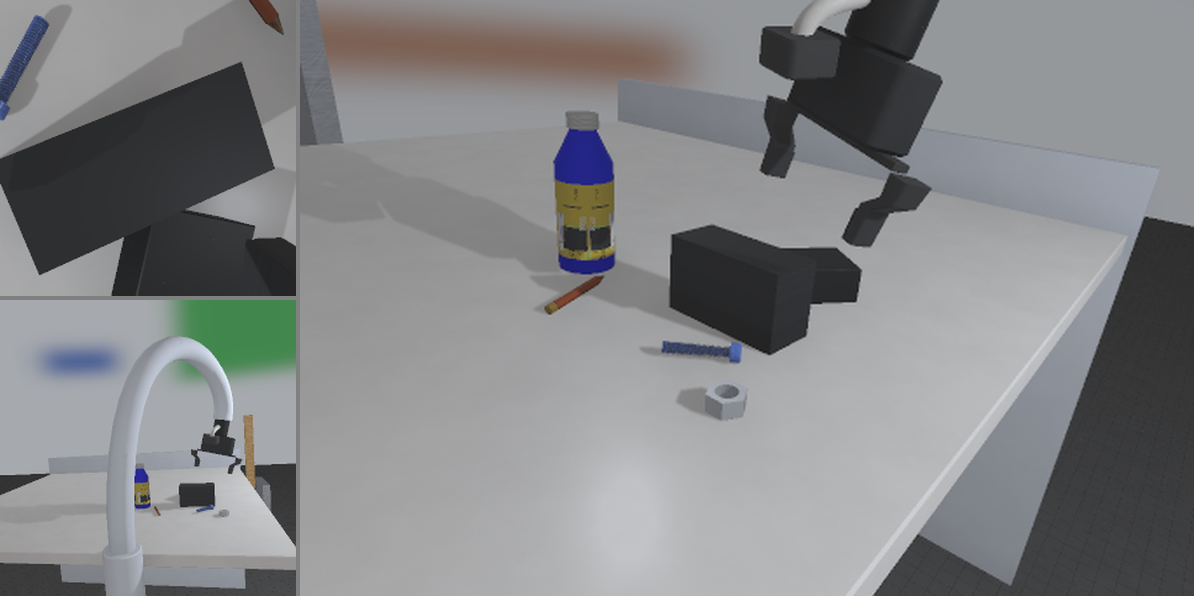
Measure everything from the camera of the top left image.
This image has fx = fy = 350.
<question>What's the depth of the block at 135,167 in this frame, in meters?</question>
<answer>0.151</answer>
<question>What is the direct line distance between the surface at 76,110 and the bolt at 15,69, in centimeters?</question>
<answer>4.4</answer>
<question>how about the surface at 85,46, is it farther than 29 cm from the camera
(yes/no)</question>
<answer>No</answer>
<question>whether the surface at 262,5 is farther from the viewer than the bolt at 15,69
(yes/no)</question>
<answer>Yes</answer>
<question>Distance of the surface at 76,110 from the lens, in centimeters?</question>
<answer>21.0</answer>
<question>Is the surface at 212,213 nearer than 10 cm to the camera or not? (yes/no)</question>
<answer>No</answer>
